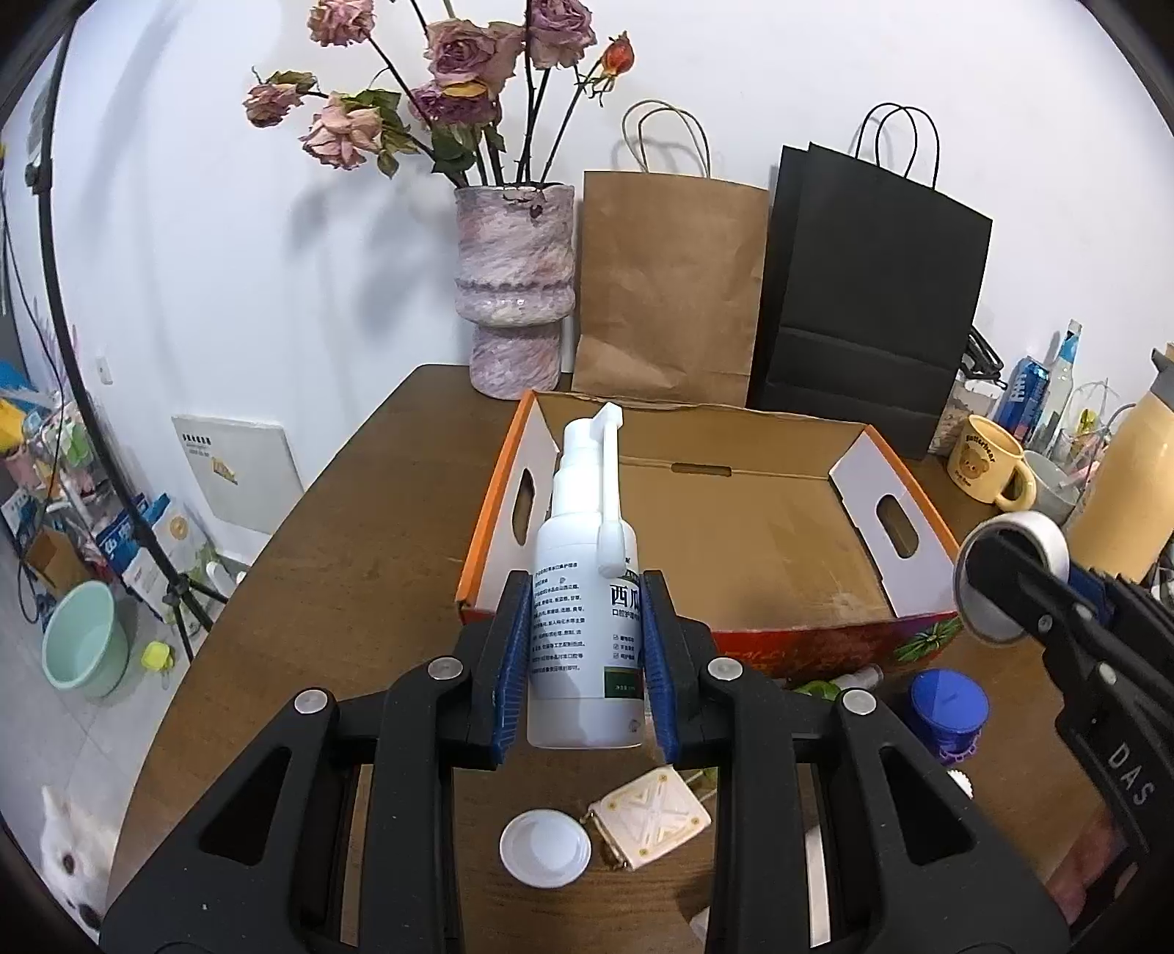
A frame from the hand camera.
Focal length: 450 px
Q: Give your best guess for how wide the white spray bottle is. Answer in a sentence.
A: A grasp on the white spray bottle requires a jaw opening of about 26 millimetres.
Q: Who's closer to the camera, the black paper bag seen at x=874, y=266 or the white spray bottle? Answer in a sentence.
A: Measured from the camera, the closer of the black paper bag seen at x=874, y=266 and the white spray bottle is the white spray bottle.
